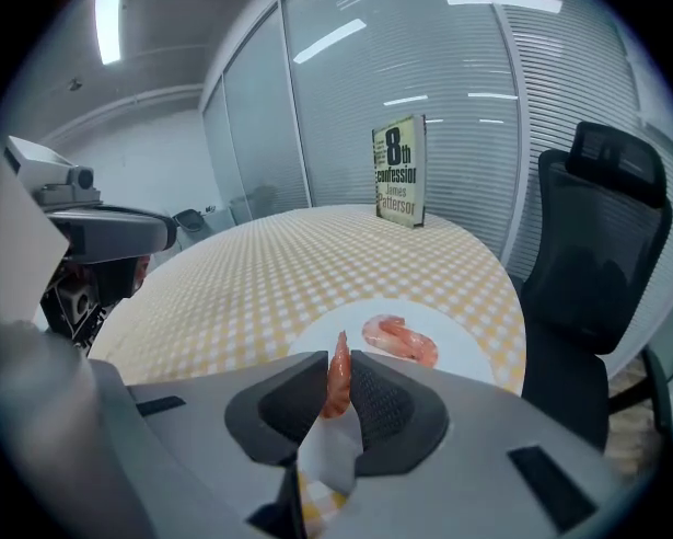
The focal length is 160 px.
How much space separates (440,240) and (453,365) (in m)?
0.268

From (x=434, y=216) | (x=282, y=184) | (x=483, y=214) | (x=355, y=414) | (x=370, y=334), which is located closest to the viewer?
(x=355, y=414)

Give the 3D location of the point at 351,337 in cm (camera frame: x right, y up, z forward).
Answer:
(1.3, -5.8, 13.5)

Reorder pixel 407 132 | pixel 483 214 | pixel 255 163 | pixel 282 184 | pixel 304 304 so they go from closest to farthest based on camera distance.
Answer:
pixel 304 304 < pixel 407 132 < pixel 483 214 < pixel 282 184 < pixel 255 163

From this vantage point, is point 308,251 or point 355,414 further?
point 308,251

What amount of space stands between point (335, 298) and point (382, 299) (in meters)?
0.056

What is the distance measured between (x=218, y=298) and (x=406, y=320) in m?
0.263

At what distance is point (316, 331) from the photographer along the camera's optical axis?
5.74 inches

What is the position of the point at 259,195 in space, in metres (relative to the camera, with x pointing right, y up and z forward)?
(-0.732, 0.708, 1.435)

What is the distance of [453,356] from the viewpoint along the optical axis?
0.330 ft

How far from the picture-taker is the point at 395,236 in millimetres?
339

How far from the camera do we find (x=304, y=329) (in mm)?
159

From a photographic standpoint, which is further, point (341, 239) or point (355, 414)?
point (341, 239)

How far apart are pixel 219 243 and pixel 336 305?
557 mm

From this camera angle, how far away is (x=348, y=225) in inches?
17.73

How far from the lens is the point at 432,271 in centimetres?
21.2

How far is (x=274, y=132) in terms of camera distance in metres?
0.948

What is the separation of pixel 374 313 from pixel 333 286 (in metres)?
0.077

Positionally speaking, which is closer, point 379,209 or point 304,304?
point 304,304

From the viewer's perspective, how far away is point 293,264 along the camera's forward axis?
0.940 ft

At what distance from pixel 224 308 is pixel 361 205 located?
0.660 meters

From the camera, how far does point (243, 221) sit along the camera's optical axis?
1977mm

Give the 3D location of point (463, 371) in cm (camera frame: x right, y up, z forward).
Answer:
(9.0, -7.3, 8.9)
